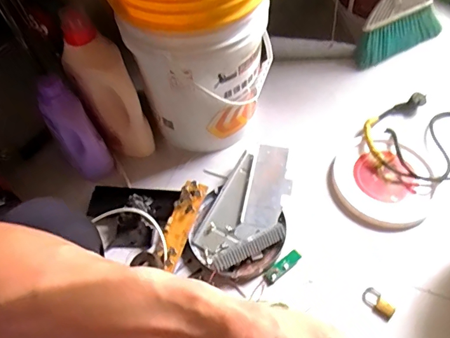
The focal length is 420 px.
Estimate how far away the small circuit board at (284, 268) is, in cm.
82.6
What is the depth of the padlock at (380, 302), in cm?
77.8
